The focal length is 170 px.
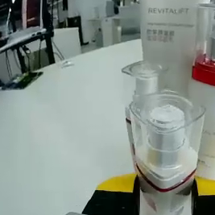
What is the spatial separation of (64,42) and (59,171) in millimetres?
1940

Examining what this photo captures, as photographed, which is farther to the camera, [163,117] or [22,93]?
[22,93]

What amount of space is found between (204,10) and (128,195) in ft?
0.361

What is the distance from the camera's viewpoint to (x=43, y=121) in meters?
0.315

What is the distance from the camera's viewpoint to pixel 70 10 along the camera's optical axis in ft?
14.523

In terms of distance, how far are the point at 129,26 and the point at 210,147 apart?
278.0 centimetres

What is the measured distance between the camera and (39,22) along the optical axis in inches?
24.87

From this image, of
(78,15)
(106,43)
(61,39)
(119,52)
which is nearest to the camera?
(119,52)

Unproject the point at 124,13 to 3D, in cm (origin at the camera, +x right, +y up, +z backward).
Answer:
(19.0, 155.9, -254.4)

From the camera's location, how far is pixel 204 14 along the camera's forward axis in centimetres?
7.4

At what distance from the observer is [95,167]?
20.5cm

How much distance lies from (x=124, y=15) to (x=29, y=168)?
111.50 inches

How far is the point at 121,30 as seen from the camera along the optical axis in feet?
8.242

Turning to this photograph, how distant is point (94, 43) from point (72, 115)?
175.68 inches

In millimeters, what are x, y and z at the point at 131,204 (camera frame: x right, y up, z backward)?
(8, -46, -72)

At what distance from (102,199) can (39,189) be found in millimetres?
151

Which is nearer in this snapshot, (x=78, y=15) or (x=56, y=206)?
(x=56, y=206)

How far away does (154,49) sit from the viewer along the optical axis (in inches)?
4.65

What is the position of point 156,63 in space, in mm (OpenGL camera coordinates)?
(36, 33, -121)

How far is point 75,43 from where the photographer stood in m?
1.967

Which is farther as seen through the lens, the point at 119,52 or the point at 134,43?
the point at 134,43

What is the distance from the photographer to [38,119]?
1.058 ft

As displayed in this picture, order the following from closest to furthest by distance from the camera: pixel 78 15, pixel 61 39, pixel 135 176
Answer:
pixel 135 176 → pixel 61 39 → pixel 78 15
